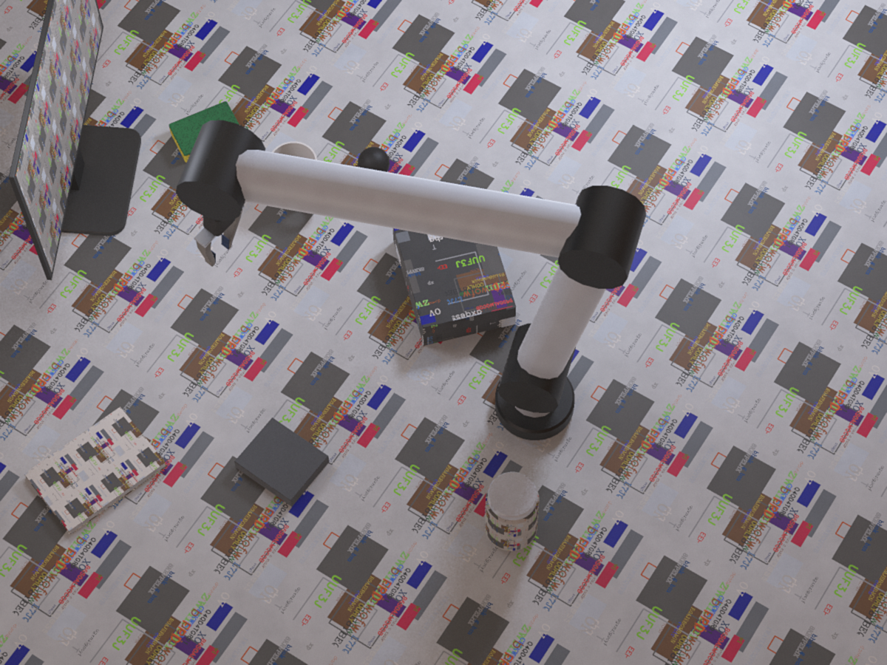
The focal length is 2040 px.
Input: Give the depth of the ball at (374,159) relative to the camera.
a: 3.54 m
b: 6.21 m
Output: a: 3.54 m
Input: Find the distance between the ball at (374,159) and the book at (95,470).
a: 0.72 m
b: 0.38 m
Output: a: 0.72 m
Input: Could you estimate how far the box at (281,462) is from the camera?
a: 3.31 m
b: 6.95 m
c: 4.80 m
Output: a: 3.31 m
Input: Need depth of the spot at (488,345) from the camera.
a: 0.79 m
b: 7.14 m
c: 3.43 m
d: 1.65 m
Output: c: 3.43 m
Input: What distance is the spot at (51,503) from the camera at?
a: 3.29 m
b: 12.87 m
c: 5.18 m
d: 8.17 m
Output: a: 3.29 m
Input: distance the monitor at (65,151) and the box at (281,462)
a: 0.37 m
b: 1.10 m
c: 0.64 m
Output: c: 0.64 m
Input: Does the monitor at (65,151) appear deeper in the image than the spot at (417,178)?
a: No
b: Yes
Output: b: Yes
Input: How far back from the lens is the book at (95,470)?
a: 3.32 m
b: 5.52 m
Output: a: 3.32 m
